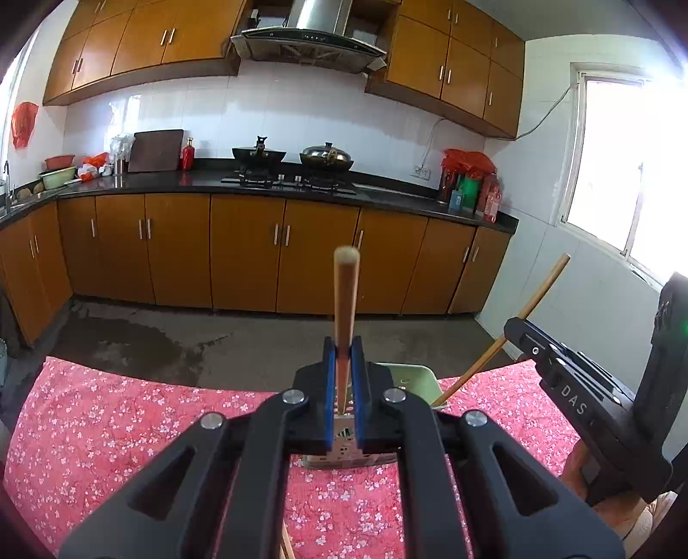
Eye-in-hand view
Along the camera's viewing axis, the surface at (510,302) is 1.64m out.
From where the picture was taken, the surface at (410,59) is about 1.13m away.
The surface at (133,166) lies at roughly 1.29m from the camera.
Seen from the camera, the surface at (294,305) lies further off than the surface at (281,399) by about 1.45m.
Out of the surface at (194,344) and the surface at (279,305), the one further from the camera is the surface at (279,305).
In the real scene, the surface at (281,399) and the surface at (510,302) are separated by 2.00m, point to point.
